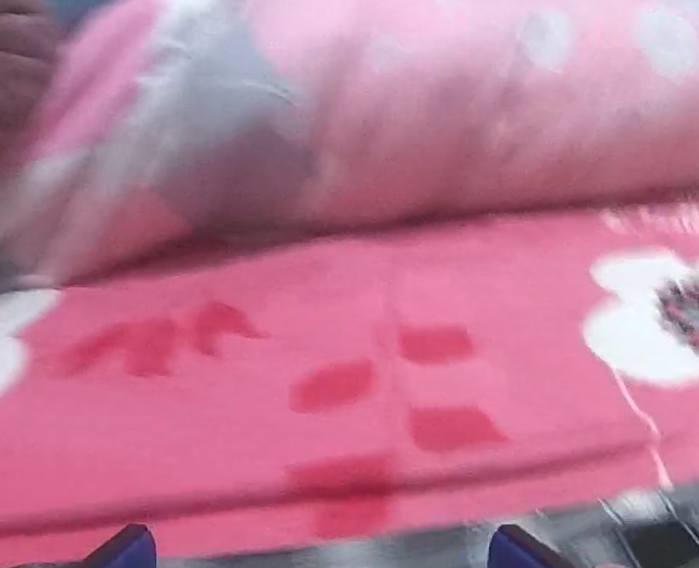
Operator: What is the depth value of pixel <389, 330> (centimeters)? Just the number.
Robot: 40.5
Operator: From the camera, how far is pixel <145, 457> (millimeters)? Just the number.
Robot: 295
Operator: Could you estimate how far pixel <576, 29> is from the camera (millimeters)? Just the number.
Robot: 554
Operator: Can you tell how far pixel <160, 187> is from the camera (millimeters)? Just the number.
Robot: 491
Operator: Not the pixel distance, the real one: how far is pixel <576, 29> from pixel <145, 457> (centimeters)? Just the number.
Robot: 52.3
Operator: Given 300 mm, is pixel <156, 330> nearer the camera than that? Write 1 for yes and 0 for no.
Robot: 0
